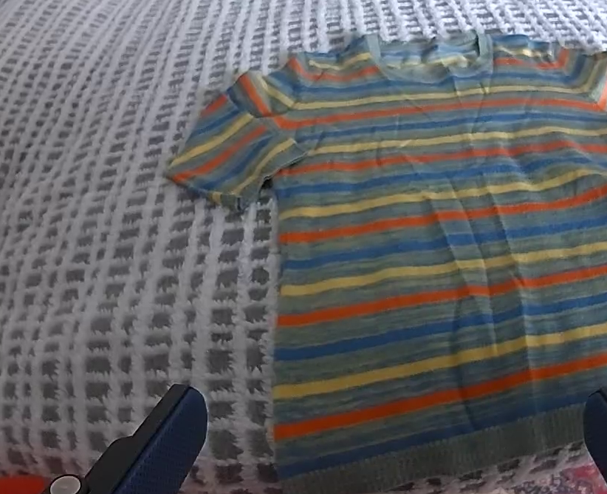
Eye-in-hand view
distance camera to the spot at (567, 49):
18.5 inches
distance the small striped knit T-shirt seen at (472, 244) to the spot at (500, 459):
6.4 inches
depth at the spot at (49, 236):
16.7 inches
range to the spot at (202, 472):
10.7 inches
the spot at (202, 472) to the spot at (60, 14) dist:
30.5 inches
